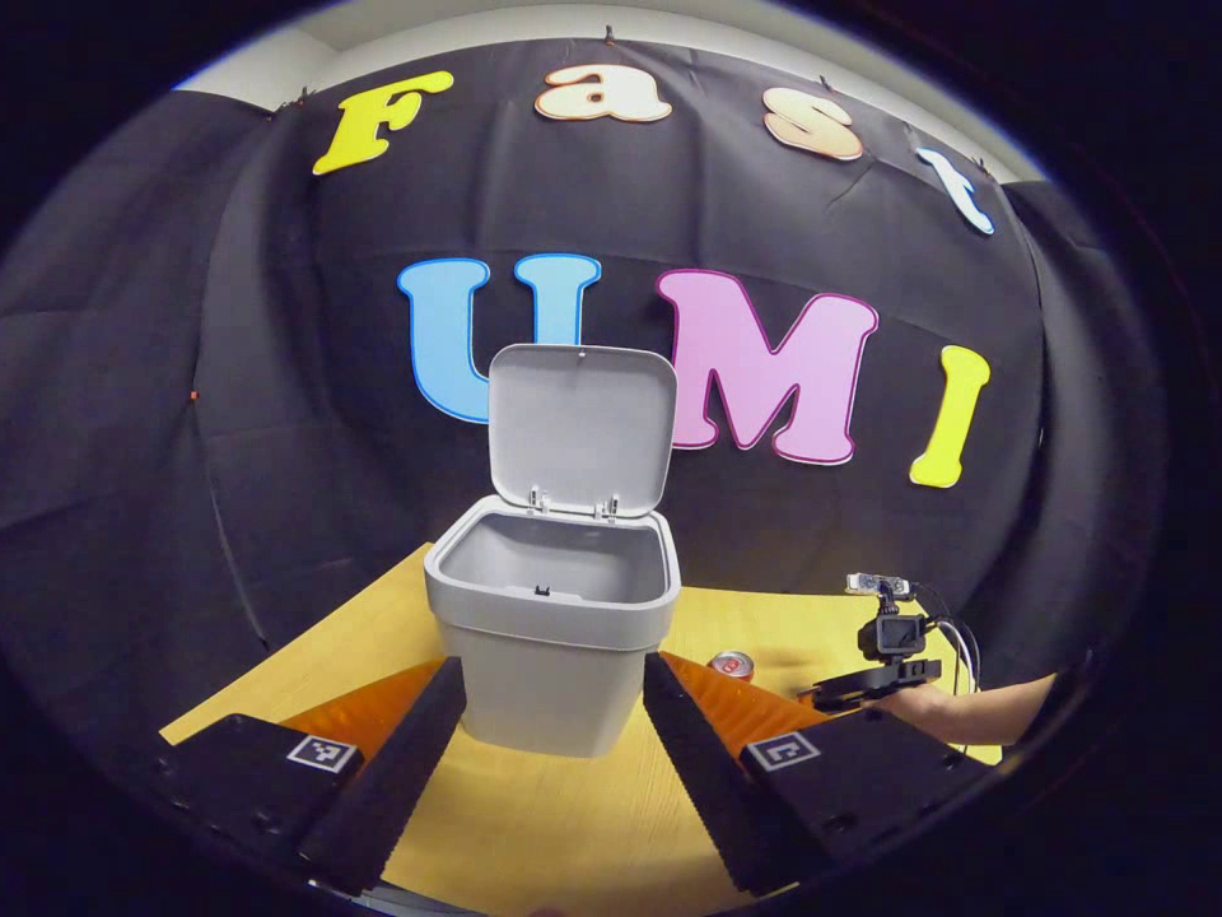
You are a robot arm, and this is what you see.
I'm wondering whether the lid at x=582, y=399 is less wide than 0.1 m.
Nope
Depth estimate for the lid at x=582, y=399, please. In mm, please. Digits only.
414
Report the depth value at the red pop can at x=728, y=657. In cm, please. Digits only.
42.8
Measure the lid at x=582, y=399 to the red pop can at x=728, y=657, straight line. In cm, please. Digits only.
39.4
